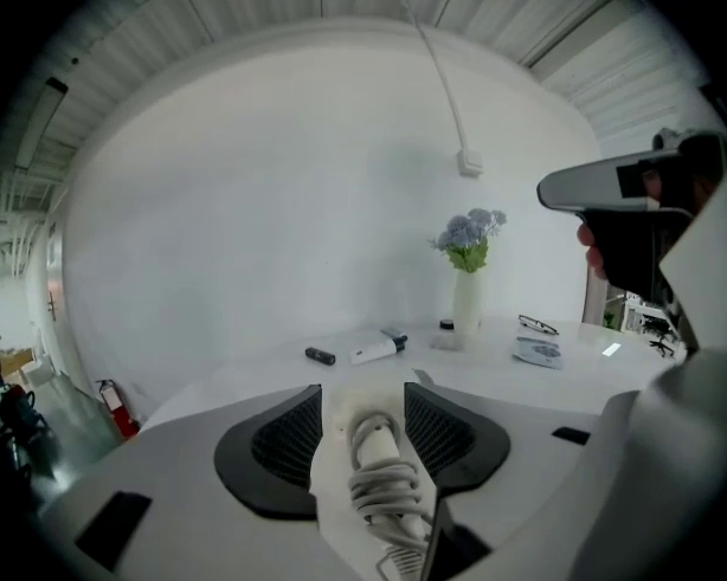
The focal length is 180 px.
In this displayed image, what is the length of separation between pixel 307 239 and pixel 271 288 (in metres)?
0.187

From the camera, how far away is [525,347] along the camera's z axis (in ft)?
1.083

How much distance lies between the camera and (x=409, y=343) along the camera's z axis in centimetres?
43.4

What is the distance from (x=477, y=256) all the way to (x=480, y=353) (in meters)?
0.228

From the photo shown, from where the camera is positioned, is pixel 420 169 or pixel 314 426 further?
pixel 420 169

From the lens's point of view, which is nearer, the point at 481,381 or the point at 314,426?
the point at 314,426

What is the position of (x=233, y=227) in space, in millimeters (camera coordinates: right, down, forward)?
(-418, -206, 493)

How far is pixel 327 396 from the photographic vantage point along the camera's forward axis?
0.846 feet

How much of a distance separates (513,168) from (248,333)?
1228 millimetres

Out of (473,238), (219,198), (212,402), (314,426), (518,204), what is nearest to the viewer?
(314,426)

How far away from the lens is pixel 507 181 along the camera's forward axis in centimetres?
55.3

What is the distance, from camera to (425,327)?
1.758 ft

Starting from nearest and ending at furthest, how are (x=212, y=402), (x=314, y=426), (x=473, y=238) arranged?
(x=314, y=426) → (x=212, y=402) → (x=473, y=238)

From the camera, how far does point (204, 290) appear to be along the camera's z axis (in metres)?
0.503

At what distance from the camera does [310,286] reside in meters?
0.537

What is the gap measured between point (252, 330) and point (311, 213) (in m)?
0.424

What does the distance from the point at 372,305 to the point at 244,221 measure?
492 mm

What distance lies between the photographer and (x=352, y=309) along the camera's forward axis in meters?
0.555

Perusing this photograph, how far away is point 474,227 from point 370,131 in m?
0.478

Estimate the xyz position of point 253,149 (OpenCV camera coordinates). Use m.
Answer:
(-0.372, -0.483, 0.466)

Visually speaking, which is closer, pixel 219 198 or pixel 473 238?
pixel 473 238

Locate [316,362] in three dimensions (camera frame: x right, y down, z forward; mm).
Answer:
(-101, 155, 361)

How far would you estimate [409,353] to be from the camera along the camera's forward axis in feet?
1.266
